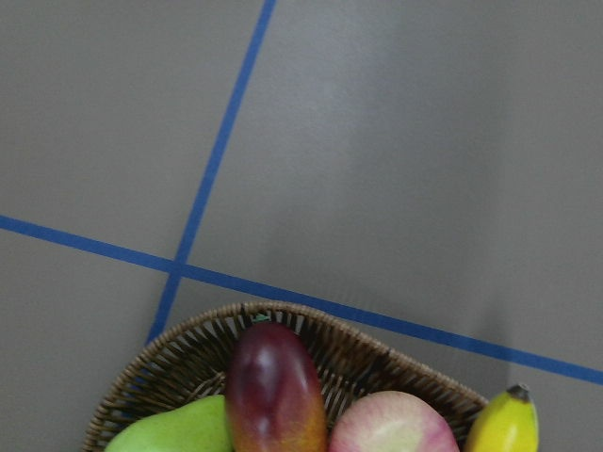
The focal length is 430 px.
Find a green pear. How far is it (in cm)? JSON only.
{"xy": [193, 427], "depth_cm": 27.2}
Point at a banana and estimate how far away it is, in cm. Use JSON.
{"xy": [505, 427], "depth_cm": 24.6}
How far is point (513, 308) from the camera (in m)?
0.34
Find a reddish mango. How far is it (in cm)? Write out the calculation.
Location: (275, 407)
Opposite edges: (225, 387), (319, 387)
Apparent span = 319 - 225 = 94 px
Real span ≈ 5.9 cm
Depth = focal length · real span / apparent span = 430 · 5.9 / 94 = 27.0 cm
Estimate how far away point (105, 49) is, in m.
0.38
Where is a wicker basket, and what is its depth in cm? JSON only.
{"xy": [181, 367], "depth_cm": 30.7}
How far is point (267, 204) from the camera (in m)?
0.35
